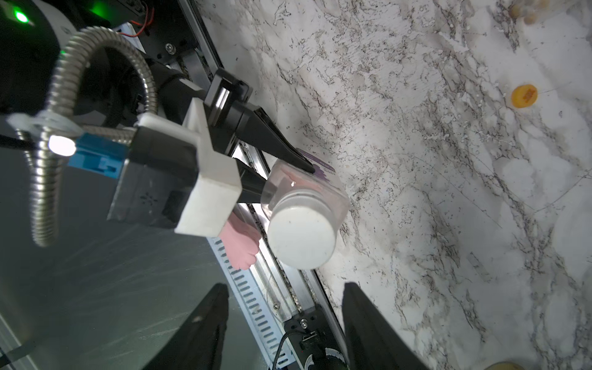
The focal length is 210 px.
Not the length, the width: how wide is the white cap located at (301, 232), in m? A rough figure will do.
0.04 meters

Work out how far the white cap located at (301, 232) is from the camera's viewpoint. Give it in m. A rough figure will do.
0.12 meters

